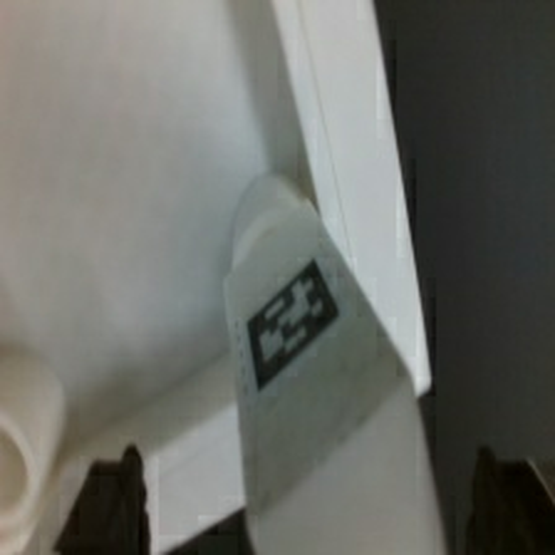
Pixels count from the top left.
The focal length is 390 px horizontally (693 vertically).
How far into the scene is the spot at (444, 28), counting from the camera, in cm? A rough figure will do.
approx. 14 cm
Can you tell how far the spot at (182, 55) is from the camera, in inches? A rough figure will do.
approx. 6 in
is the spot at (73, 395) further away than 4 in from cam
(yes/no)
yes
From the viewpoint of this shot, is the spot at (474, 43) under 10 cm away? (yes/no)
no
